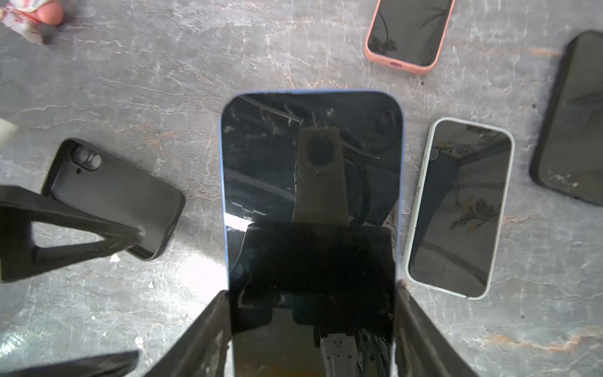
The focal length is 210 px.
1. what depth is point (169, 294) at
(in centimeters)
21.8 cm.
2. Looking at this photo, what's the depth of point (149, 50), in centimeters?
24.7 cm.
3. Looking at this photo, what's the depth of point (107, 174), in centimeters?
23.2 cm.
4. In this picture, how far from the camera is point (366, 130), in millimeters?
85 mm.
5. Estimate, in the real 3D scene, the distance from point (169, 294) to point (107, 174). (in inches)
5.5 in.
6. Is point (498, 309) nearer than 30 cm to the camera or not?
Yep.
